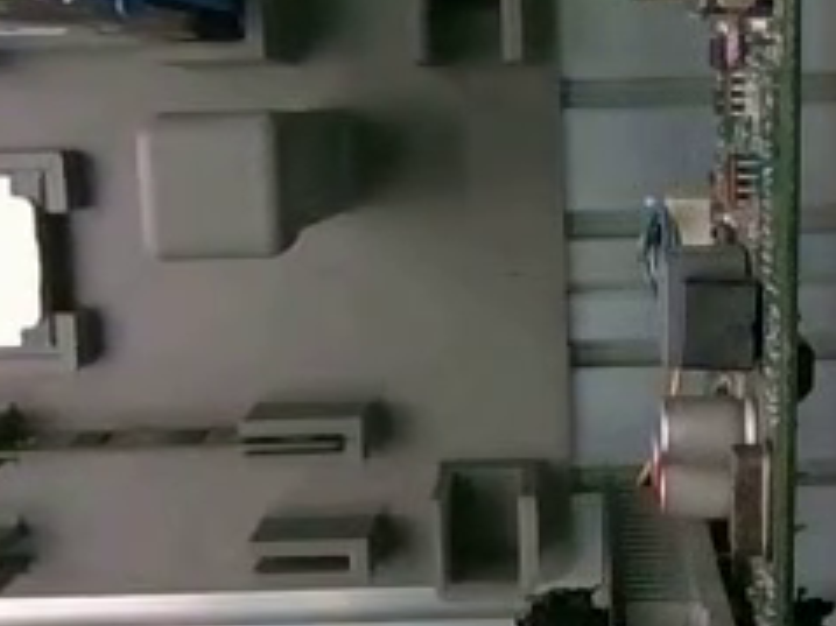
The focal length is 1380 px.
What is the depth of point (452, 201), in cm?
41.4
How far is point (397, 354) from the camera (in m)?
0.418
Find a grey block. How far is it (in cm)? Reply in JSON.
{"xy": [236, 183], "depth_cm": 27.2}
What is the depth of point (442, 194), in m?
0.413
